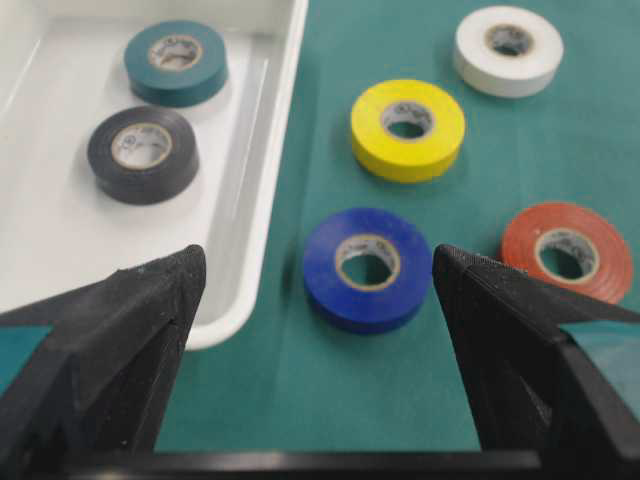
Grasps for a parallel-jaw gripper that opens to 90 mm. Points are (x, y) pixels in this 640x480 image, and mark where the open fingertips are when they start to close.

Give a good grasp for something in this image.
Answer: [[115, 80], [240, 58]]

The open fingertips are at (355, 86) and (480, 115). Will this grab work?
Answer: No

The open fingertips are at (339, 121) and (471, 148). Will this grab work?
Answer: Yes

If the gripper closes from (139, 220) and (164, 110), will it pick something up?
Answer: Yes

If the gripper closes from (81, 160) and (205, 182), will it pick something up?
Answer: Yes

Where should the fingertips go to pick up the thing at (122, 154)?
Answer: [[78, 182], [213, 143]]

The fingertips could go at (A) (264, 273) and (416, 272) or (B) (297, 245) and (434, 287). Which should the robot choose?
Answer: B

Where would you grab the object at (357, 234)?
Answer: [[311, 228], [416, 330]]

